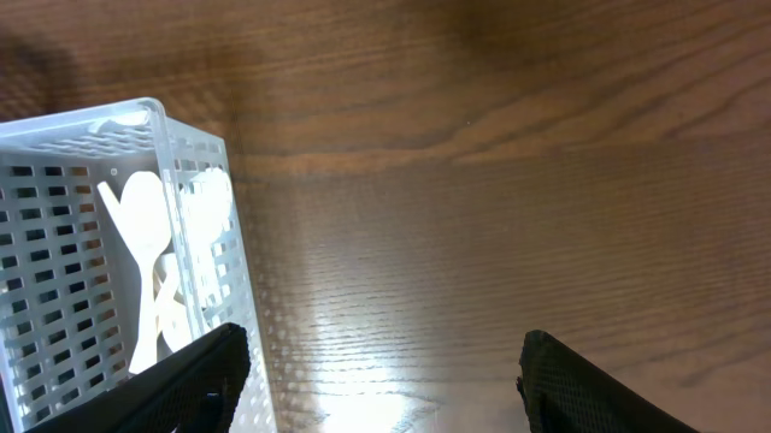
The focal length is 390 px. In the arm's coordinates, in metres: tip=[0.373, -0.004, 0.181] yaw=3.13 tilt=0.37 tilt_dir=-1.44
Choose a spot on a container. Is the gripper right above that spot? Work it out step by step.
Container: pixel (68, 150)
Spot straight below the gripper: (397, 247)
Offset right in the image: about -0.210 m
Offset up in the image: about 0.065 m
Image right, in the arm's axes = (cos(yaw), sin(yaw)) = (cos(3.13), sin(3.13)) = (-1.000, 0.012)
Image up, in the arm's axes = (-sin(yaw), cos(yaw)) = (-0.012, -1.000)
Move = offset right * image right + offset up * image up = -0.210 * (-1.000, 0.012) + 0.065 * (-0.012, -1.000) = (0.209, -0.068) m
New position = tip + move = (0.373, -0.004) + (0.209, -0.068) = (0.582, -0.072) m
Length of the move = sqrt(0.209^2 + (-0.068)^2) = 0.220 m
Lined up (within 0.02 m)? 0.220 >= 0.02, so no
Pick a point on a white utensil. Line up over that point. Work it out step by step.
White utensil: pixel (140, 217)
Spot straight below the gripper: (397, 247)
Offset right in the image: about -0.182 m
Offset up in the image: about 0.021 m
Image right, in the arm's axes = (cos(yaw), sin(yaw)) = (cos(3.13), sin(3.13)) = (-1.000, 0.012)
Image up, in the arm's axes = (-sin(yaw), cos(yaw)) = (-0.012, -1.000)
Move = offset right * image right + offset up * image up = -0.182 * (-1.000, 0.012) + 0.021 * (-0.012, -1.000) = (0.182, -0.023) m
New position = tip + move = (0.373, -0.004) + (0.182, -0.023) = (0.555, -0.027) m
Length of the move = sqrt(0.182^2 + (-0.023)^2) = 0.183 m
Lined up already (within 0.02 m)? 0.183 >= 0.02, so no
